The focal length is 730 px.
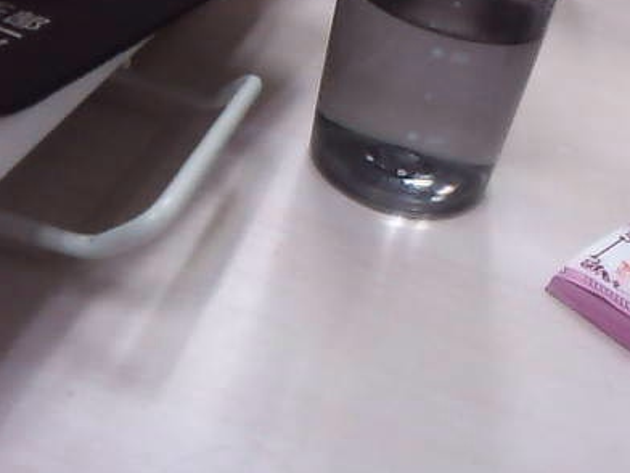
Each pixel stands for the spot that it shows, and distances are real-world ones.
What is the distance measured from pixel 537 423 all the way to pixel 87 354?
0.396 ft

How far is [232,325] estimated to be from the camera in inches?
8.08

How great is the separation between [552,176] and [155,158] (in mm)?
158

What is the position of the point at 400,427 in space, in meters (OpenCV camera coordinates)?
(0.022, 0.050, 0.187)

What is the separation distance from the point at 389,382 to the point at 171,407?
2.30 inches

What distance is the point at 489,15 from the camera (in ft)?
0.720

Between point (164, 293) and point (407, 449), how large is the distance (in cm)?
8.1

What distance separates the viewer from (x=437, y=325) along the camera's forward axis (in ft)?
0.719

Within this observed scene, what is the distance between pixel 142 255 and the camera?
0.221 metres

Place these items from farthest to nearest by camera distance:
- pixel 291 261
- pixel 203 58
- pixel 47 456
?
pixel 203 58 → pixel 291 261 → pixel 47 456

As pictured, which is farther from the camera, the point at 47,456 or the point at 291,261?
the point at 291,261

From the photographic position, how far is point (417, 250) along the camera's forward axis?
24.6 cm

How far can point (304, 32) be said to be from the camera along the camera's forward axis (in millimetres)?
360

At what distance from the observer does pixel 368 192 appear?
0.846ft

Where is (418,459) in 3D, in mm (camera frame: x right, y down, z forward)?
(26, 56, 180)

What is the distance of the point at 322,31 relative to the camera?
0.365 metres

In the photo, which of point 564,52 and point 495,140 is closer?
point 495,140

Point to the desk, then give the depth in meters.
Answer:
(261, 383), 0.191 meters
